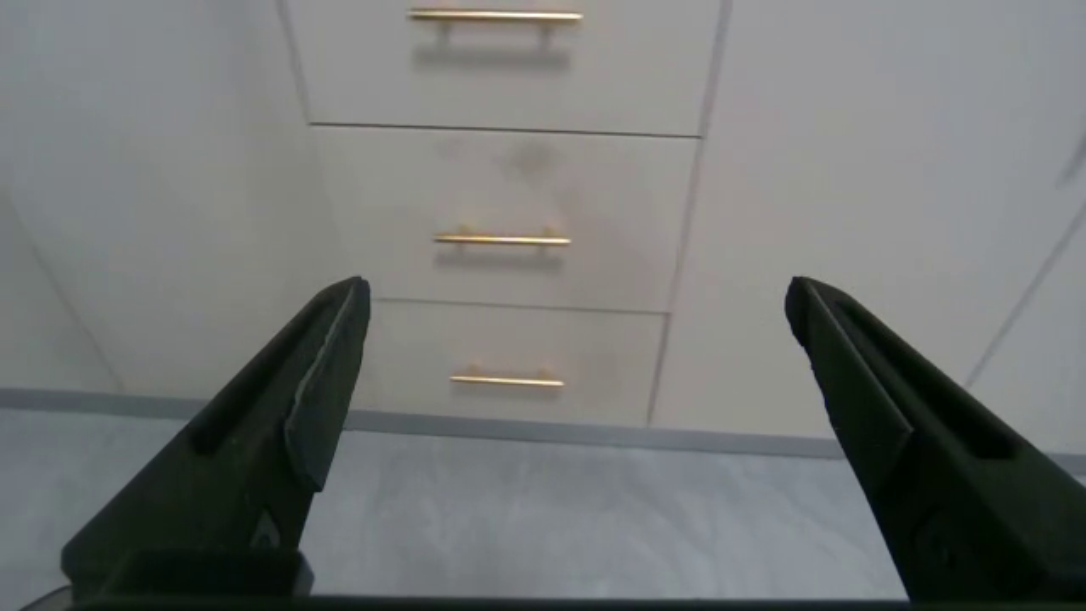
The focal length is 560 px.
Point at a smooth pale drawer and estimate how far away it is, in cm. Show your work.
Position in the image: (601, 75)
Edge pixels: (301, 67), (708, 67)
Apparent size = 708 - 301 = 407 px
True size ~ 39.7 cm
Depth = focal length * true size / apparent size = 560 * 39.7 / 407 = 54.6 cm
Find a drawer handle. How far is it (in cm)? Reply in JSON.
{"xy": [472, 375], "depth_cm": 79.4}
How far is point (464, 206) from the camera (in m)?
0.63
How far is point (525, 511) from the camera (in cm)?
82.9
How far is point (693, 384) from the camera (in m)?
0.78
